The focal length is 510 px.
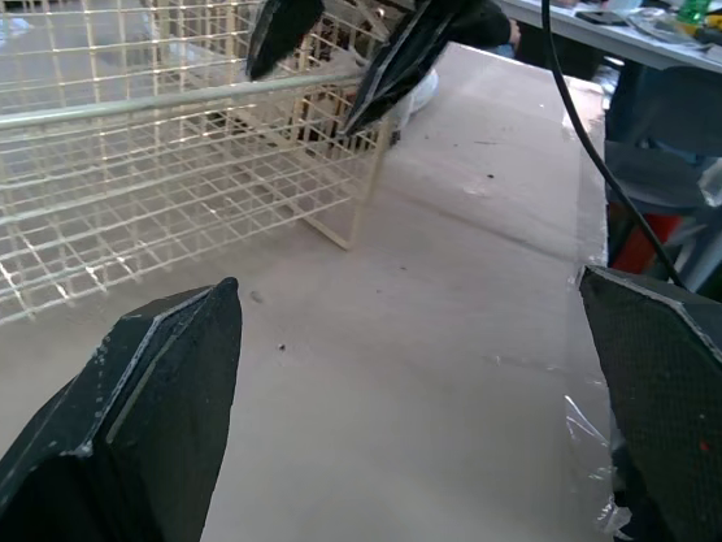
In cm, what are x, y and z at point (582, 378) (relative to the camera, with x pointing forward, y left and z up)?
(24.1, -10.4, -5.1)

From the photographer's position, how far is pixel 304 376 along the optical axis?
0.207 meters

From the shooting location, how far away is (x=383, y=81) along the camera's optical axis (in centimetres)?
19.2

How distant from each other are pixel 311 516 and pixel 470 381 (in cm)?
9.3

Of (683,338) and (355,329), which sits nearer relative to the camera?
(683,338)

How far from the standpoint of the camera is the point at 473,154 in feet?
1.366

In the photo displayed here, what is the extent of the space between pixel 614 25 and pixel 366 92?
4.065ft

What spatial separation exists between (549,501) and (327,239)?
16.2 centimetres

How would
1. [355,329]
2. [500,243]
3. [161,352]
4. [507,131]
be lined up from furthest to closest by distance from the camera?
[507,131]
[500,243]
[355,329]
[161,352]

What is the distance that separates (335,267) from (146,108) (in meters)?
0.124

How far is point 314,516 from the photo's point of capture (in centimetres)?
16.4

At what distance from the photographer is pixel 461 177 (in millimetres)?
379

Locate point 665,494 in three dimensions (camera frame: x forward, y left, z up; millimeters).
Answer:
(73, -43, -32)

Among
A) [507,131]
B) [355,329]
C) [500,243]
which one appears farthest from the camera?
[507,131]

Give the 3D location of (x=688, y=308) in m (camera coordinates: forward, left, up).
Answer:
(0.073, -0.047, -0.005)

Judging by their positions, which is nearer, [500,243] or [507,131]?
[500,243]

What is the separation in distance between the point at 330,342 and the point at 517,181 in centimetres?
23.7

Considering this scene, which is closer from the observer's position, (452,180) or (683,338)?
(683,338)

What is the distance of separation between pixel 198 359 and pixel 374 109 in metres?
0.152

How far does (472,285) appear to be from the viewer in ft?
0.915

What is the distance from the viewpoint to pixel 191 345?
7.3cm

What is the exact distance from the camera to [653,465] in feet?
0.248

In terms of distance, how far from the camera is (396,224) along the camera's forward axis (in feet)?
1.010
